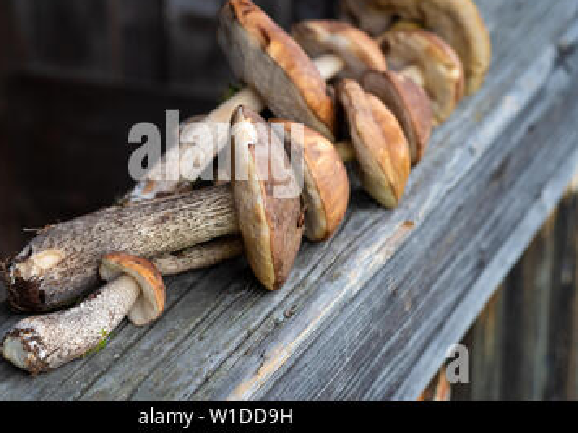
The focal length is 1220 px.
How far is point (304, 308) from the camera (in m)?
0.544
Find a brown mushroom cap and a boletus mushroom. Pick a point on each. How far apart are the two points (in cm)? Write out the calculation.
Brown mushroom cap: at (265, 198), depth ≈ 53.9 cm
Boletus mushroom: at (172, 227), depth ≈ 57.4 cm
Gap across the image ≈ 4.5 cm
Depth gap = 57.4 - 53.9 = 3.5 cm
Total distance = sqrt(gap across the image^2 + depth gap^2) = sqrt(4.5^2 + 3.5^2) = 5.7 cm
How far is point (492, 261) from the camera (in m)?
0.690
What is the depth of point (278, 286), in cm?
55.5
